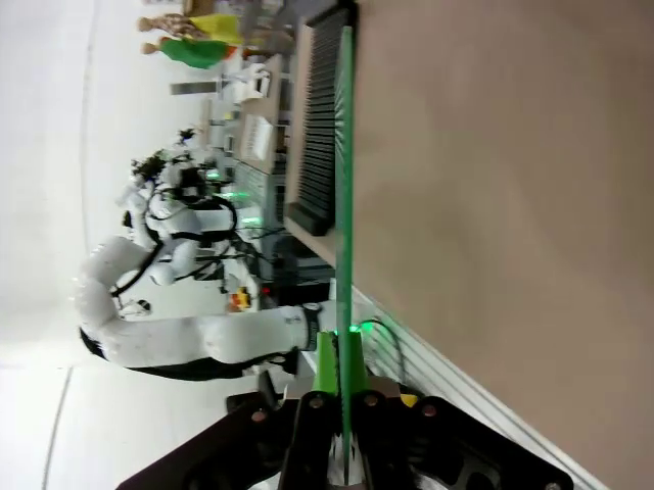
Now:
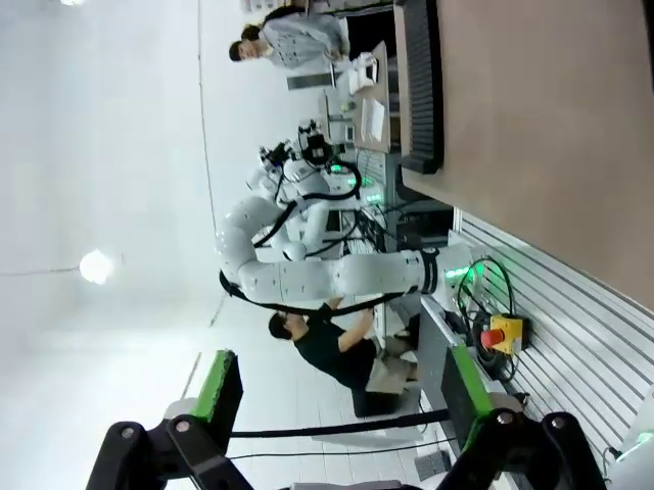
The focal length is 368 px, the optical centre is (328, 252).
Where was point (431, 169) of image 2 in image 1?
[322, 230]
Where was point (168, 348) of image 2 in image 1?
[40, 363]
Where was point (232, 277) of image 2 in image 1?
[91, 335]
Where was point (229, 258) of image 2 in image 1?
[88, 318]
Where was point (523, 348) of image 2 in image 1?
hidden
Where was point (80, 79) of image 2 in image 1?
out of view
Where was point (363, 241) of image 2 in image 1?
[236, 260]
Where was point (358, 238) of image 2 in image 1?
[231, 256]
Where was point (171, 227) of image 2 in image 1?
[42, 229]
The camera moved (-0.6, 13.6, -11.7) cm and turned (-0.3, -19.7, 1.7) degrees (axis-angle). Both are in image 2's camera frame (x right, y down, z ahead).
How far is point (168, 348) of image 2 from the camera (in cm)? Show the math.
Match in image 1: (40, 363)
Lens distortion: too large to triangulate
Depth: about 416.0 cm
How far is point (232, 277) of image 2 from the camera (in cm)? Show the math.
Match in image 1: (91, 335)
Lens distortion: too large to triangulate
Depth: about 100.1 cm
